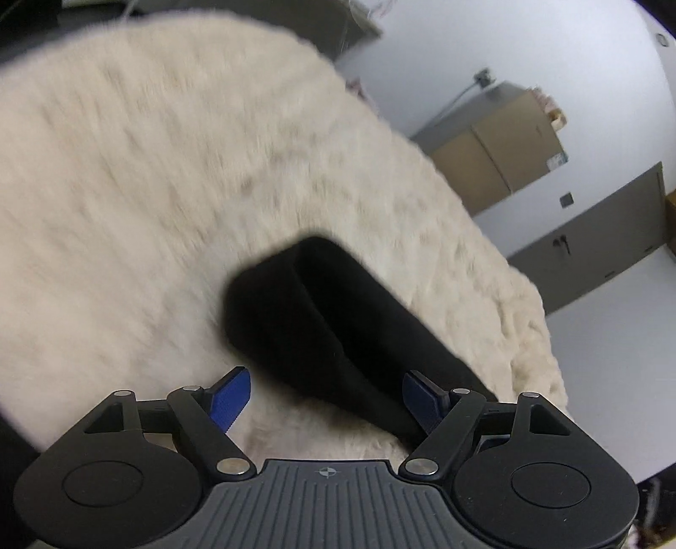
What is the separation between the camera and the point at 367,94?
3.763 ft

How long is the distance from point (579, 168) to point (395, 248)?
1.79m

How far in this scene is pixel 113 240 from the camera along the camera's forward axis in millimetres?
137

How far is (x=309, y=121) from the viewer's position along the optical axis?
36.4 centimetres

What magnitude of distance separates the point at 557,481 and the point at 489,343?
0.54 meters

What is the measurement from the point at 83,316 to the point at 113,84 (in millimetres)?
176

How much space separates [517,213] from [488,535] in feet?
6.51

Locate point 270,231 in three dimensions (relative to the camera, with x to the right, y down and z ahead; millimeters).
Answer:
(-41, -54, 232)

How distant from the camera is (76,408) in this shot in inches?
3.80

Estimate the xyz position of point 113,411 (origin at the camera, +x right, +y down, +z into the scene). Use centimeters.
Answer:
(-6.7, 3.5, 8.0)

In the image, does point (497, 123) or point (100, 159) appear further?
point (497, 123)

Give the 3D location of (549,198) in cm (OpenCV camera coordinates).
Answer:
(132.2, -61.6, 146.6)

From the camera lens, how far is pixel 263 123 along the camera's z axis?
0.919ft

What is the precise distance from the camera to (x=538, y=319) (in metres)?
0.76

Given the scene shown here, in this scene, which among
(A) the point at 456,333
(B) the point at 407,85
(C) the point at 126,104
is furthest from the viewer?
(B) the point at 407,85

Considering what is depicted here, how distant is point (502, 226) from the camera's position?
166.5cm

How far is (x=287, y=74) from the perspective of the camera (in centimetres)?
40.7

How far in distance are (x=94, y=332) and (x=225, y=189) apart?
0.14 metres

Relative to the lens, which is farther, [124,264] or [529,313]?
[529,313]

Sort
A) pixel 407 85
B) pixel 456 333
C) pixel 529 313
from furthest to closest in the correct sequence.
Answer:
pixel 407 85
pixel 529 313
pixel 456 333

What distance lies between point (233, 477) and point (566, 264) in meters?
2.38

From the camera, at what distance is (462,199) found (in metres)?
1.21

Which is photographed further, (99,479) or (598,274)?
(598,274)
